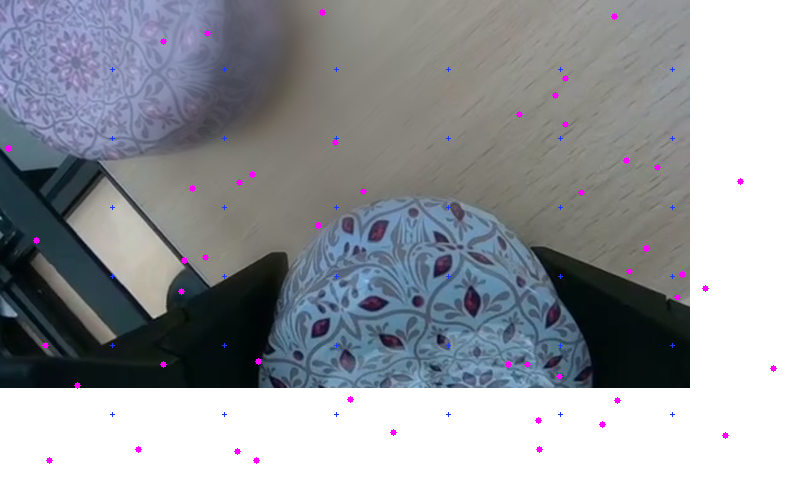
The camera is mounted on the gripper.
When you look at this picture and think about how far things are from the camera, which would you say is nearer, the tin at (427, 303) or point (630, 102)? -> the tin at (427, 303)
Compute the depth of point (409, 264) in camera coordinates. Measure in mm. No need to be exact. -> around 70 millimeters
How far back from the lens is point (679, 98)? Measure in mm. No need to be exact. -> around 88 millimeters
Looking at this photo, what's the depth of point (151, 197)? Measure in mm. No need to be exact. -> around 128 millimeters
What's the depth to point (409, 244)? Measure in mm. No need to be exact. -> around 73 millimeters
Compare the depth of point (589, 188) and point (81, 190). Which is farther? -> point (81, 190)
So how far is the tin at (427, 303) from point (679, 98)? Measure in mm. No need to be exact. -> around 75 millimeters
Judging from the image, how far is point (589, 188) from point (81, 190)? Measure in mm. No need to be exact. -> around 338 millimeters
